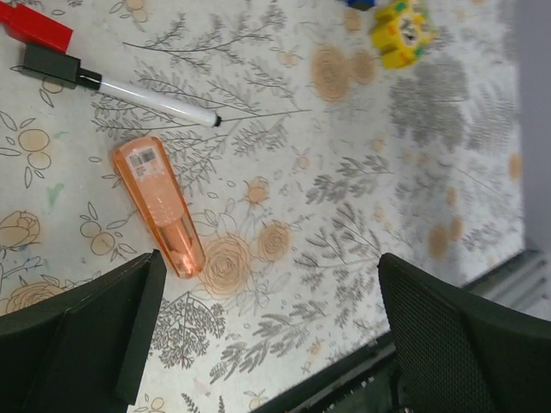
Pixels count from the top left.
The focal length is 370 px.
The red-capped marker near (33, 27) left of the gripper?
yes
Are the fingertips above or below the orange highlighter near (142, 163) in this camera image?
below
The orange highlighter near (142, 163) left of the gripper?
yes
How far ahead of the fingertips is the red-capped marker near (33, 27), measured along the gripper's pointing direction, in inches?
3.5 in
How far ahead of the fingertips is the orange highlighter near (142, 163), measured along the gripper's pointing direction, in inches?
2.5 in
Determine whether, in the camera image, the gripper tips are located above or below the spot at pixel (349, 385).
above
